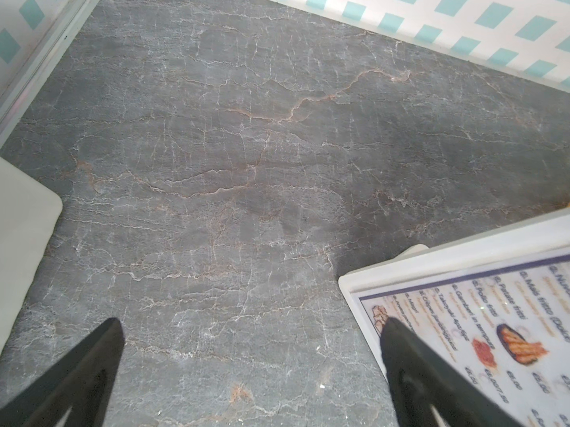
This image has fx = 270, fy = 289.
What's the left-right separation from the fingertips to the menu?
A) 6 in to the right
B) 6 in to the left
A
